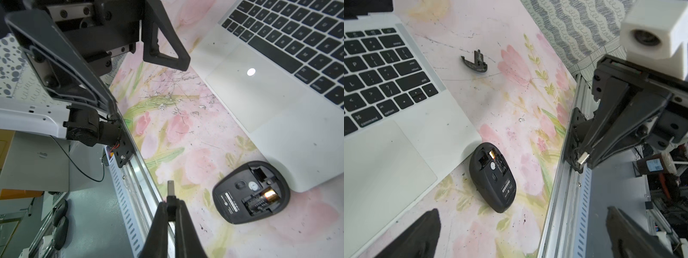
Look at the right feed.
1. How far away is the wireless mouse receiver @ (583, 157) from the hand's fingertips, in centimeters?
The wireless mouse receiver @ (583, 157) is 9.3 centimeters away.
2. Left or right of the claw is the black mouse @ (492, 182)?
Left, I think.
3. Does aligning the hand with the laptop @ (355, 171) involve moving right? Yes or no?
No
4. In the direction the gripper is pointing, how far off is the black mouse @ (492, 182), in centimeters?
Looks like 11.8 centimeters.
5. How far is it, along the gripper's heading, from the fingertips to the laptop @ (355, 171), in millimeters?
Around 69 millimeters to go.
